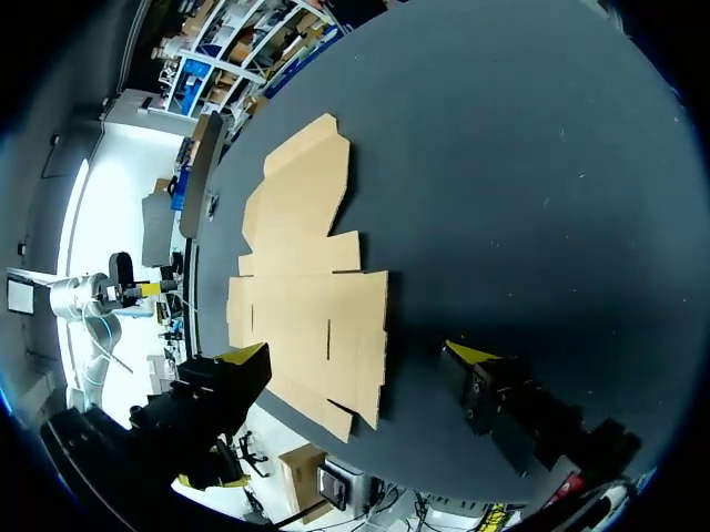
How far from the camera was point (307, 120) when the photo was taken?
0.32m

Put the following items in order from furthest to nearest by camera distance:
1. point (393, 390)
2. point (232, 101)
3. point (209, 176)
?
point (232, 101) > point (209, 176) > point (393, 390)

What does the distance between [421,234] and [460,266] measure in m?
0.04

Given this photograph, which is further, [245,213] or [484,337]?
[245,213]

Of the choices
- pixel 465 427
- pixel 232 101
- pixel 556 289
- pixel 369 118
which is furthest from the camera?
pixel 232 101

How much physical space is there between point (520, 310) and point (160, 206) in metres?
3.47

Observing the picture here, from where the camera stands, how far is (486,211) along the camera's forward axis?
0.477ft

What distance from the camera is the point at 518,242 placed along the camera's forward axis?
0.424ft

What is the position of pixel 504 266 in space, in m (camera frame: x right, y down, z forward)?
(0.099, 0.000, 0.135)

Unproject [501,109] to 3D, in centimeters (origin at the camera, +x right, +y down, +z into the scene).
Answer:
(11.9, -13.0, 13.2)

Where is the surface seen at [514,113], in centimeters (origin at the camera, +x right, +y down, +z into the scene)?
(12.6, -12.3, 12.5)

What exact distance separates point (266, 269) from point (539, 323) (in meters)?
0.34

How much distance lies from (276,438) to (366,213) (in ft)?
7.70

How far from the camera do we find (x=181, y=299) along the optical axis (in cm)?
114.5

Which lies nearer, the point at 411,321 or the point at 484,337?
the point at 484,337

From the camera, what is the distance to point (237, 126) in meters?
2.32

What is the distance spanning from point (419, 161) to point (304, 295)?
0.627 feet

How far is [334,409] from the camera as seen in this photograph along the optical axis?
21.7 centimetres

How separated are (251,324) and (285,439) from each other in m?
1.93

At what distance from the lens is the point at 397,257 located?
192mm

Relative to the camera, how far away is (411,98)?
0.19m

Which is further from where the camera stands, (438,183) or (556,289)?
(438,183)

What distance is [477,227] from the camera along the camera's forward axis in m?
0.15
